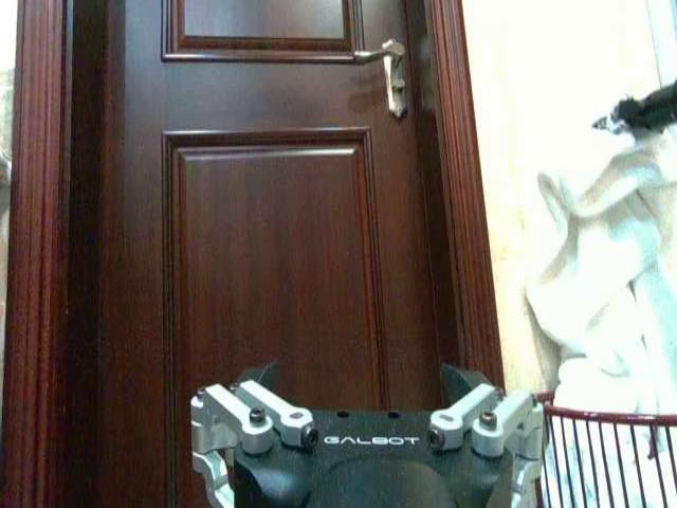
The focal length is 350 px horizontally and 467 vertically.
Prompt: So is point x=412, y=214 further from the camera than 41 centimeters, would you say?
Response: yes

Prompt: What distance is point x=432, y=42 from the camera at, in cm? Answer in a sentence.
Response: The estimated depth of point x=432, y=42 from the camera is 73.8 centimeters.

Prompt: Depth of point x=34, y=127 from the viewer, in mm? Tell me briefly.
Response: The distance from the camera to point x=34, y=127 is 580 millimeters.

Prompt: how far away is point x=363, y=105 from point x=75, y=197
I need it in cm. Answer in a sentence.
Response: The real-world distance between point x=75, y=197 and point x=363, y=105 is approximately 59.0 centimeters.

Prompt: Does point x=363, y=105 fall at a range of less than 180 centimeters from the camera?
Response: yes

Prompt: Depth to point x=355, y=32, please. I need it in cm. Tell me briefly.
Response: Point x=355, y=32 is at a depth of 82.6 centimeters.

